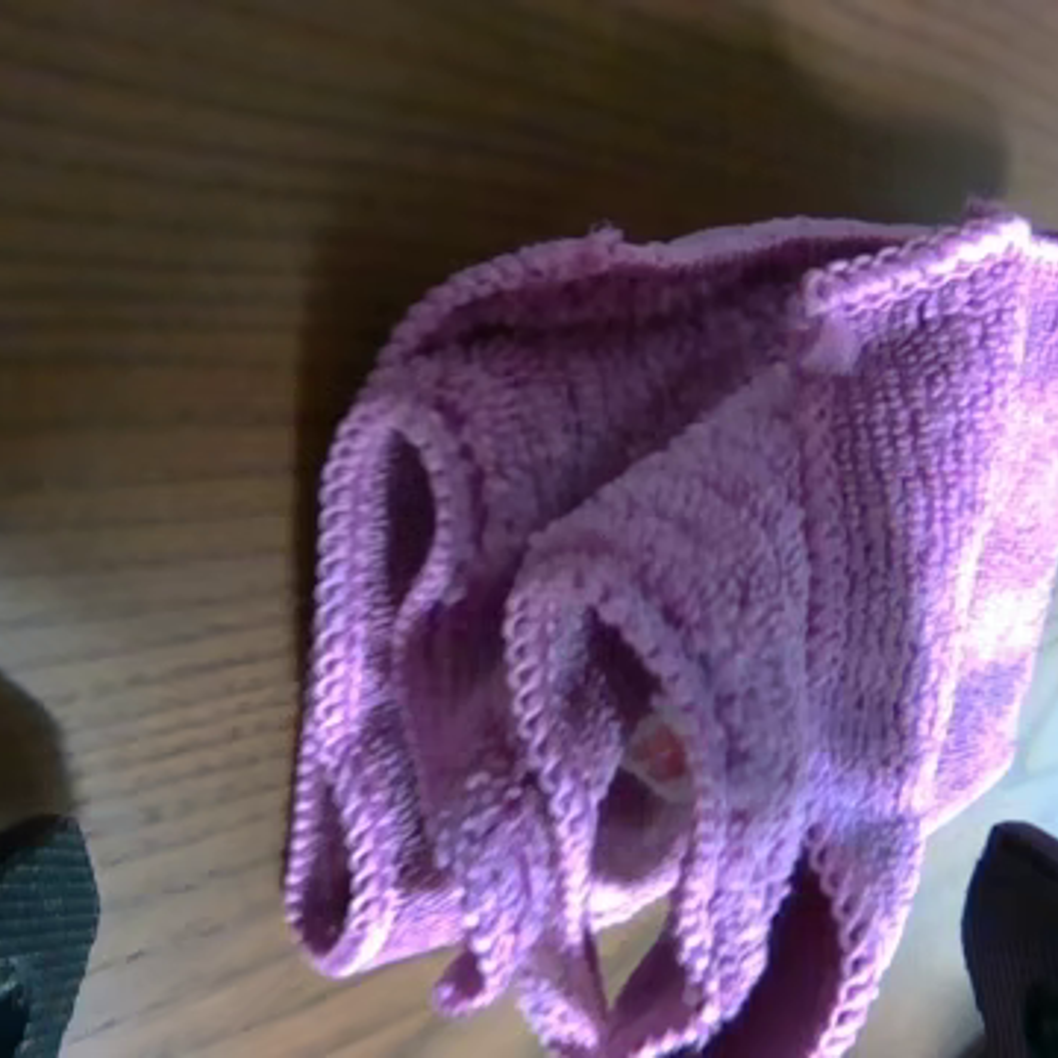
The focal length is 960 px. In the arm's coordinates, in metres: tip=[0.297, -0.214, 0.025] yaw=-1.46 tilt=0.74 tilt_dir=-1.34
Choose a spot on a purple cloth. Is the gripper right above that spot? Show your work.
Purple cloth: pixel (706, 471)
Going straight down, the gripper lands at: (508, 867)
Gap right in the picture: about 0.024 m
Gap up in the picture: about 0.038 m
Picture right, in the arm's axes = (cos(yaw), sin(yaw)) = (cos(-1.46), sin(-1.46)) = (0.111, -0.994)
Picture up, in the arm's axes = (-sin(yaw), cos(yaw)) = (0.994, 0.111)
Move = gap right * picture right + gap up * picture up = 0.024 * (0.111, -0.994) + 0.038 * (0.994, 0.111) = (0.040, -0.020) m
Goal = tip + move = (0.297, -0.214) + (0.040, -0.020) = (0.337, -0.234) m
Distance to move = sqrt(0.040^2 + (-0.020)^2) = 0.045 m
Lined up (within 0.02 m)? 0.045 >= 0.02, so no
